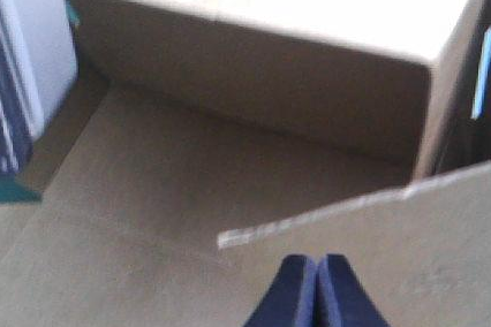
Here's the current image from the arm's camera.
(1) Say the depth of the box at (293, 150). Report lengths in mm.
Solution: 386
(2) On which side, left or right, of the fingers is the box?
Solution: left
